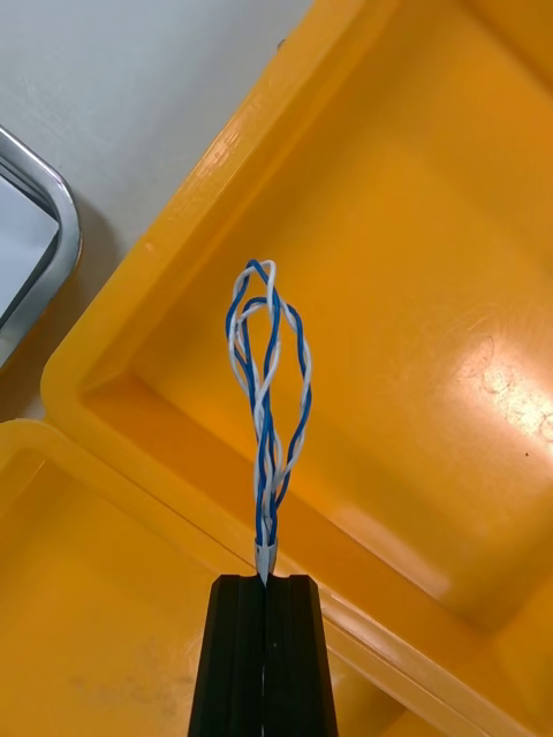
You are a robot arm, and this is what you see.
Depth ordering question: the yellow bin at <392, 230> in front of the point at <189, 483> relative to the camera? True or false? False.
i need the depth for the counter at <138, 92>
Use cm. 24.1 centimetres.
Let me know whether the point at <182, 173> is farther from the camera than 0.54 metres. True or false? False.
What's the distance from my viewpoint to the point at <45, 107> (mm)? 241 millimetres.
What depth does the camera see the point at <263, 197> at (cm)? 25.0 centimetres.
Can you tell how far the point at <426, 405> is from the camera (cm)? 27.3 centimetres.
